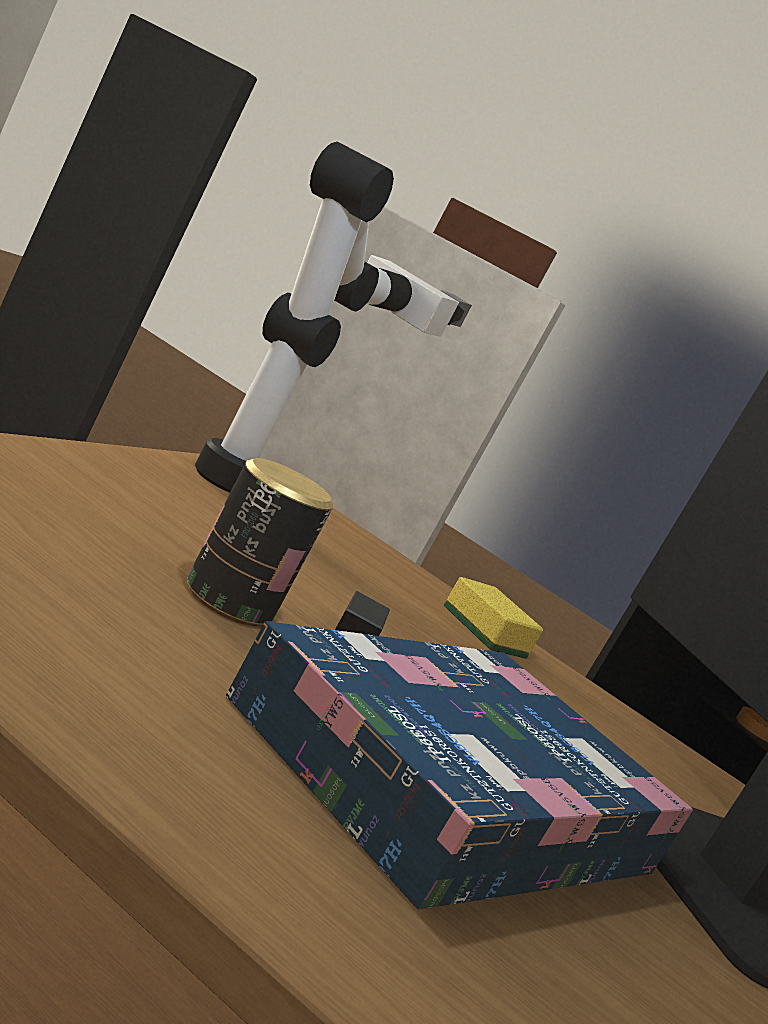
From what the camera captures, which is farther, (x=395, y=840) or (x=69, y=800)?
(x=395, y=840)

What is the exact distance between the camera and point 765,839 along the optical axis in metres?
0.820

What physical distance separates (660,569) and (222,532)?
43.7cm

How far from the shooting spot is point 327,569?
1.099 meters

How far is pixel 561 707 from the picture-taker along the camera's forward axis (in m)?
0.862

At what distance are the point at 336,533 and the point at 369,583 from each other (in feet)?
0.416

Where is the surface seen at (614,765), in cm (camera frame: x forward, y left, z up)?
(80.0, -16.1, -17.7)

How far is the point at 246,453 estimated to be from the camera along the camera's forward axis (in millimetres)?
1176

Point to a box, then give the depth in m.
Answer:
(453, 765), 0.657 m

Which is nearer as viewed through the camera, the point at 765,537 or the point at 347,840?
the point at 347,840

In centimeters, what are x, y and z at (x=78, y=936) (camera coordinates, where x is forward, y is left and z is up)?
(170.4, 45.5, -63.2)

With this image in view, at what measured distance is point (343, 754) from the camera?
66.1 centimetres

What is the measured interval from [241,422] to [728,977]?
694mm

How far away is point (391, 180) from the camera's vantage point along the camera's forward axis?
1089mm

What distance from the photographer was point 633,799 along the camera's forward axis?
75.6cm

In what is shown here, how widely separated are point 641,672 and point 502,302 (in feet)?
3.944

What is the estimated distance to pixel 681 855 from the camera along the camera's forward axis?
0.846m

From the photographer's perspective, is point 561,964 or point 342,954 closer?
point 342,954
